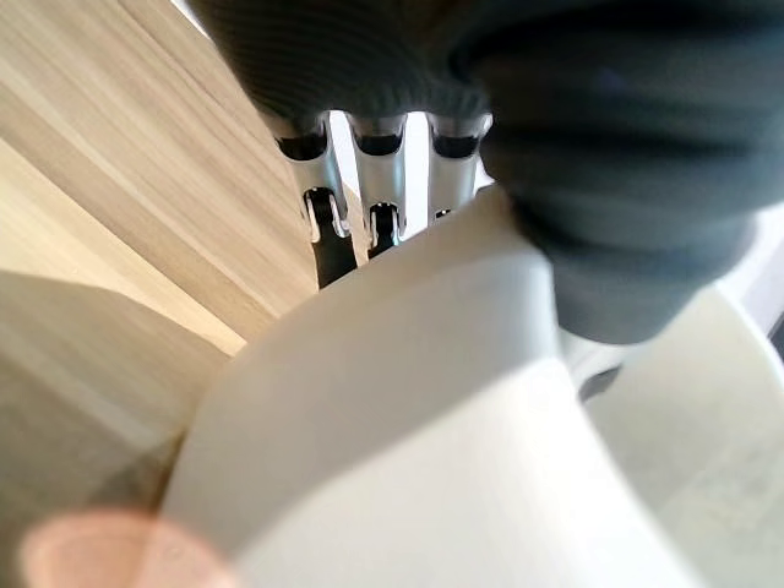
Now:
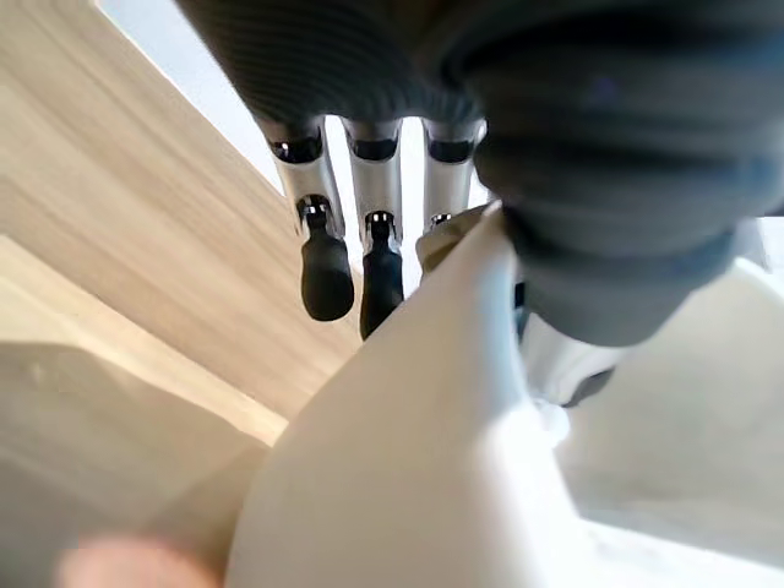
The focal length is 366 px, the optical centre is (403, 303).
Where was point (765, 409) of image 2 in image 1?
out of view
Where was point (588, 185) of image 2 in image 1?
on the gripper
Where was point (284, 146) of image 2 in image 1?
on the gripper
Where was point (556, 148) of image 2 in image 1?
on the gripper
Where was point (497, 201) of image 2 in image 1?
on the gripper
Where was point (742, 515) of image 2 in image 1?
out of view
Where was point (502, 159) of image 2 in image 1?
on the gripper
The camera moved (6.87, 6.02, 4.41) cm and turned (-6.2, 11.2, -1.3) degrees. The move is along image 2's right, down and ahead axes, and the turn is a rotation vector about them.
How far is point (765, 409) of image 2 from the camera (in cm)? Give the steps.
In image 1: out of view, so can't triangulate
Depth ≈ 15.8 cm
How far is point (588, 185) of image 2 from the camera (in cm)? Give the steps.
In image 1: it moves with the camera, so can't triangulate
Depth ≈ 6.2 cm
